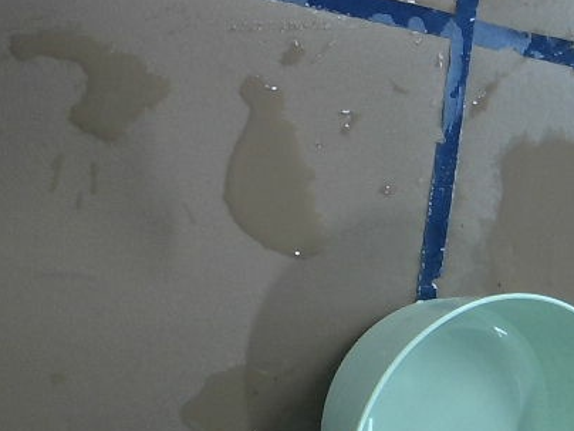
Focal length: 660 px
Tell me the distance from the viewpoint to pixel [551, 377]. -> 273 mm.
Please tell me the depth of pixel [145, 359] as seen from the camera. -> 231 mm.
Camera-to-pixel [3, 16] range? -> 202 mm.
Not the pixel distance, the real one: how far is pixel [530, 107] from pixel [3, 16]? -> 208 mm.
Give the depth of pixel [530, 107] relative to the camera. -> 282 mm.
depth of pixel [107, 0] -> 214 mm.
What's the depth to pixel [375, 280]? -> 262 mm.
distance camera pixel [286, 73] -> 241 mm.
